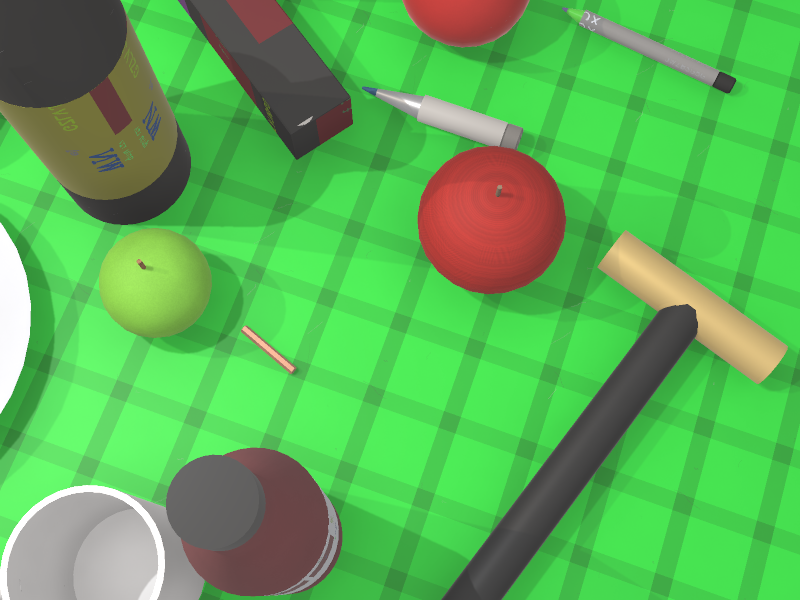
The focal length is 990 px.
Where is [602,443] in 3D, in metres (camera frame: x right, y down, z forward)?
(0.108, 0.077, 0.533)

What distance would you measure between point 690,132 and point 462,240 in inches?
7.32

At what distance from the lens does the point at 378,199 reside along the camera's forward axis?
23.51 inches

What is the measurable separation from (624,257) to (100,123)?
0.949 ft

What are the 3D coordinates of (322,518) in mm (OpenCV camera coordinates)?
(-32, 89, 407)

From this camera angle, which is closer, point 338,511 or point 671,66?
point 338,511

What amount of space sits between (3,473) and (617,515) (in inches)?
13.38

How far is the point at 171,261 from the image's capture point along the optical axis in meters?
0.529

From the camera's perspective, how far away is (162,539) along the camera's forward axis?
0.447 m

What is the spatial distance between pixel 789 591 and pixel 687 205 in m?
0.225

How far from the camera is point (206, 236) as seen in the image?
23.23 inches

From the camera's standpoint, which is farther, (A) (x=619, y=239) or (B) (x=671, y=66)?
(B) (x=671, y=66)

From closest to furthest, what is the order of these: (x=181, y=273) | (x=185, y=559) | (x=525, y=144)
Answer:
(x=185, y=559) → (x=181, y=273) → (x=525, y=144)

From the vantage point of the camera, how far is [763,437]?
0.558 meters

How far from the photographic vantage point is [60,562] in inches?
20.12

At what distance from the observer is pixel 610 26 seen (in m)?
0.619

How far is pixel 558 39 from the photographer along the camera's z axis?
62.8 cm
